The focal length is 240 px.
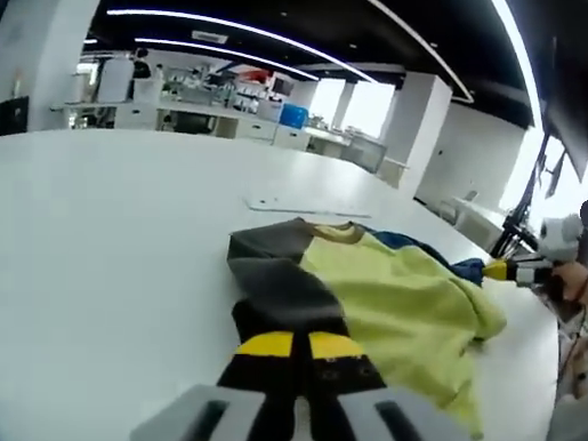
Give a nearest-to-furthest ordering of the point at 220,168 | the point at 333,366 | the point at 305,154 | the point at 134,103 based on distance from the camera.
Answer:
the point at 333,366, the point at 220,168, the point at 305,154, the point at 134,103

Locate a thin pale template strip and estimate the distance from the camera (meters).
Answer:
(305, 206), 0.479 meters

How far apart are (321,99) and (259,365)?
7.454m

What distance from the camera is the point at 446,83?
345.8cm

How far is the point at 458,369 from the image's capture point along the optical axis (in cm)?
16.0

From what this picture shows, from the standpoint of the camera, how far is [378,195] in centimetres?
77.1

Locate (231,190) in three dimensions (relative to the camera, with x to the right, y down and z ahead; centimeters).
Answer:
(-12.0, -5.8, 44.7)

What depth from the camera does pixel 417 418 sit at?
0.144 feet

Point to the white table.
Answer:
[71,258]

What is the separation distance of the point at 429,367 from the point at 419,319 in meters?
0.059

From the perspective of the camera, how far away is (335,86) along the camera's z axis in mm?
6212

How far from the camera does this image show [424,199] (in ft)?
15.751

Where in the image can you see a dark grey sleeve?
[276,287]

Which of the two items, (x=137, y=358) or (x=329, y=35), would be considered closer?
(x=137, y=358)

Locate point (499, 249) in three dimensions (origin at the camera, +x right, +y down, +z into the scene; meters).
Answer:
(0.860, 0.112, 0.729)

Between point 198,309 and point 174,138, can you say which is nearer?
point 198,309

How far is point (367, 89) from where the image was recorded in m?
5.500

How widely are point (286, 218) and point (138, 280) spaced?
0.861 ft

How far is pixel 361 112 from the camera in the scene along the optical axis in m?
5.656

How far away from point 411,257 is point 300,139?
234.8 cm
